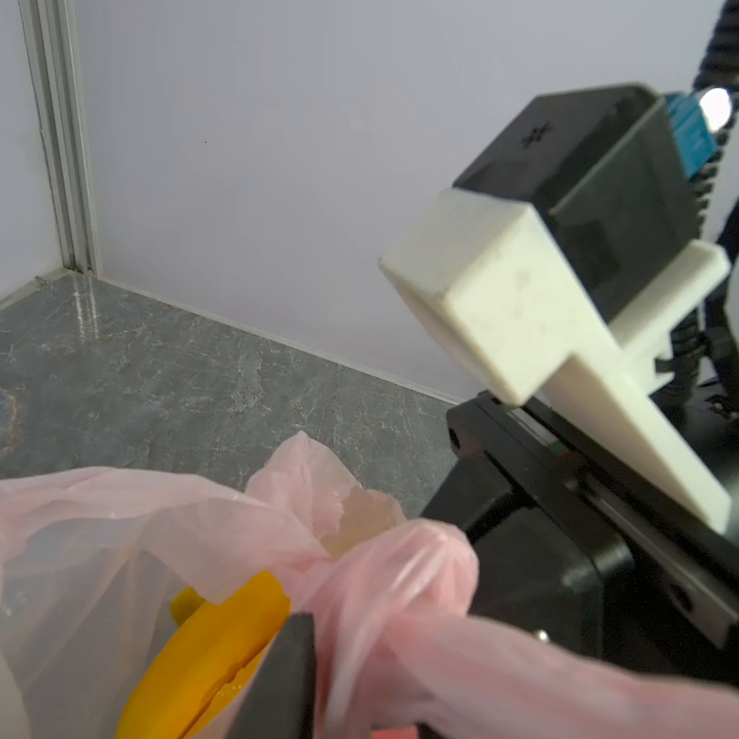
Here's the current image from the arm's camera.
Question: Relative to where the hand is now, is the banana near (230,657) left or right? Tell me briefly.
Answer: Left, judging by the image.

Question: Find the gripper-frame vertical offset from the pointing axis to the banana near (230,657). Answer in a sentence.
Answer: You need 9 cm down.

